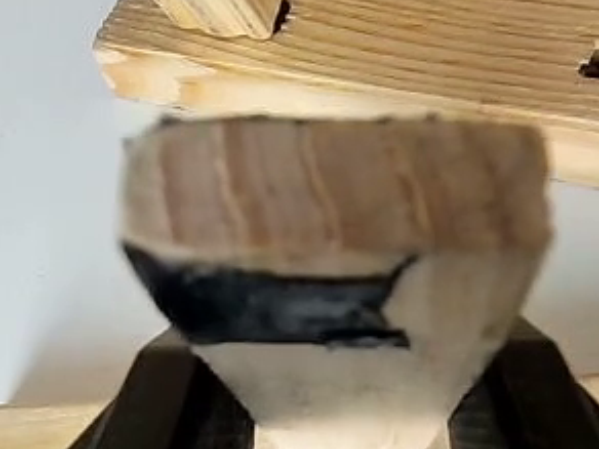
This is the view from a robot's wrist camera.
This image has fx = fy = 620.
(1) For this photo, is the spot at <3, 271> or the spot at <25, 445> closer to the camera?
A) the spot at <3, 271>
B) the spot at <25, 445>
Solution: B
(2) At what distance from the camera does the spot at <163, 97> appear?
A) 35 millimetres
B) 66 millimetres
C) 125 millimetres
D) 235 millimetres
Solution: D
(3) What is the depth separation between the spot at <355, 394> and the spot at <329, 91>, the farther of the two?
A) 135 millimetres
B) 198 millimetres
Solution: A
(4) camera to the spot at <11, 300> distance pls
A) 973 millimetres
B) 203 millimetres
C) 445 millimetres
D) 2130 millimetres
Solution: B
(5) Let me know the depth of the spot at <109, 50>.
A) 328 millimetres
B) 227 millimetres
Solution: B
